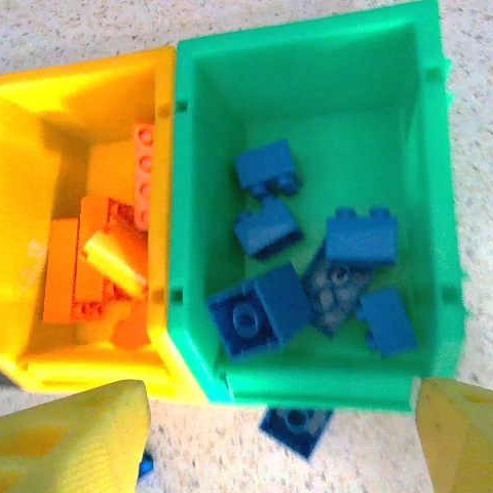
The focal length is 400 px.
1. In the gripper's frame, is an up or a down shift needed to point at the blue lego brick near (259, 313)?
down
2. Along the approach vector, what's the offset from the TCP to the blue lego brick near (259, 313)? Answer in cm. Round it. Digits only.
8
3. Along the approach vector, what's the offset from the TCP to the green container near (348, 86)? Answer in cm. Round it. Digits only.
16
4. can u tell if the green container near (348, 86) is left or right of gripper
right
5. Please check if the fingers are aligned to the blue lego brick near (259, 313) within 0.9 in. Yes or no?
no
